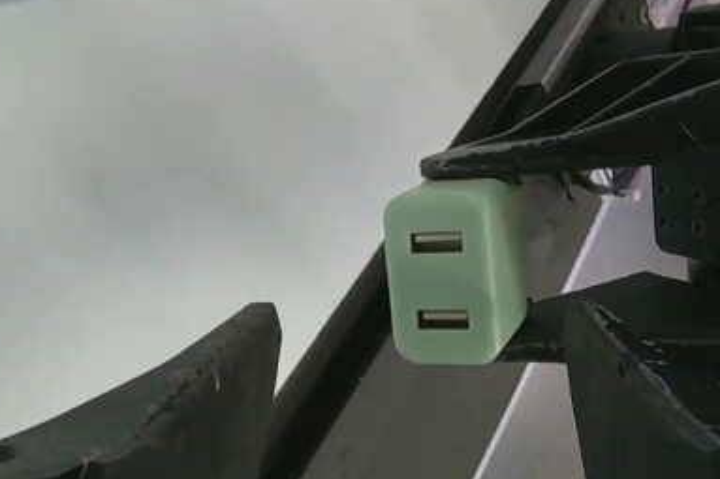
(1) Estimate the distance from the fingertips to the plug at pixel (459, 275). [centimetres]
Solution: 2.5 cm
